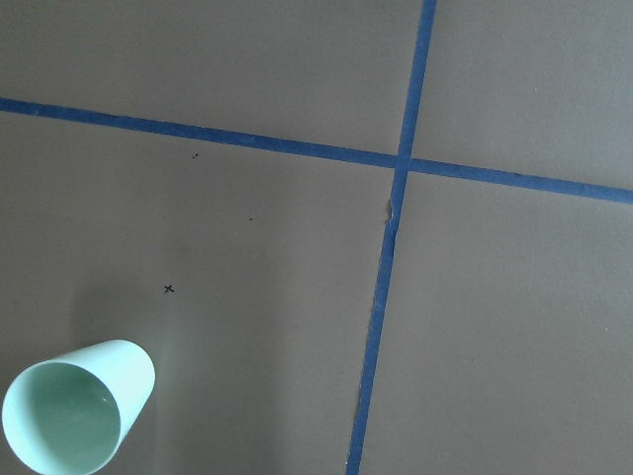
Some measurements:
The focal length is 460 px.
[request] Tell me the distance from the viewpoint to the spot at pixel 476,332.
A: 261 cm
B: 134 cm
C: 36 cm
D: 69 cm
[reply] C
[request] Could you estimate how far the spot at pixel 11,268 is from the camera?
A: 36 cm
B: 78 cm
C: 53 cm
D: 25 cm
[reply] A
[request] What's the camera depth reading for the spot at pixel 519,263?
A: 12 cm
B: 61 cm
C: 35 cm
D: 20 cm
[reply] C
[request] For this image, determine the depth of the spot at pixel 594,136.
A: 34 cm
B: 20 cm
[reply] A
[request] Estimate the camera's range to the spot at pixel 213,424.
A: 36 cm
B: 54 cm
[reply] A
[request] If I'm looking through this camera, how far away is the spot at pixel 446,186?
A: 16 cm
B: 35 cm
[reply] B
[request] What's the z-distance of the spot at pixel 235,238 from the camera?
A: 36 cm
B: 102 cm
C: 60 cm
D: 21 cm
[reply] A
